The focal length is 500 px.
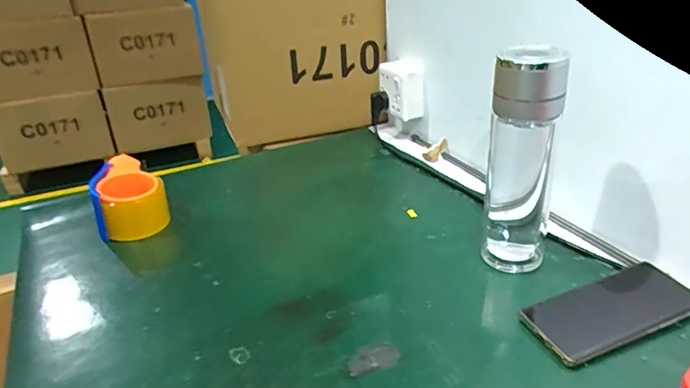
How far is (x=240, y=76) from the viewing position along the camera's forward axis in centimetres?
93.7

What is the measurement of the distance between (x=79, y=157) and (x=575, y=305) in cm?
235.6

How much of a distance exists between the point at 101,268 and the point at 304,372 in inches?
12.83

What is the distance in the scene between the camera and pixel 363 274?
1.960ft

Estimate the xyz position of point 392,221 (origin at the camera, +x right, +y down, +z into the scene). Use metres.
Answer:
(0.065, 0.038, 0.687)

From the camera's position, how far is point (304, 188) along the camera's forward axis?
78.4 centimetres

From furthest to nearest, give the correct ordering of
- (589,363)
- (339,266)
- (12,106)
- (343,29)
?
(12,106) > (343,29) > (339,266) > (589,363)

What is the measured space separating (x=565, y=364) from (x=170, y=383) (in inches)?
14.18

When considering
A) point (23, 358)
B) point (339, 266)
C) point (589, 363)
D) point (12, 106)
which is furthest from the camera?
point (12, 106)

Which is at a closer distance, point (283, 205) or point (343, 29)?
point (283, 205)

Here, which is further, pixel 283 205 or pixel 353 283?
pixel 283 205

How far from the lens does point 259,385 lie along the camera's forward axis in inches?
17.89

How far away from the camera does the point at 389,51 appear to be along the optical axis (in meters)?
0.961

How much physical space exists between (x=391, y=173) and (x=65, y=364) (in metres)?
0.523

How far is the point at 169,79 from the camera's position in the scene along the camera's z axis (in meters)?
2.259

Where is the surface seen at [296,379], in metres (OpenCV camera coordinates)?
(-0.045, 0.170, 0.458)

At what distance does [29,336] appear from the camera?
0.528 m

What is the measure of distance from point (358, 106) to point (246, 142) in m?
0.231

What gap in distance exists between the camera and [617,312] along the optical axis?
1.914 ft

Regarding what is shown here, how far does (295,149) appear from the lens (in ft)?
2.975

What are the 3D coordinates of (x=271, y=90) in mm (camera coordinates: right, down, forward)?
(-140, -196, 947)

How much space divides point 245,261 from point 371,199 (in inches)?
8.77
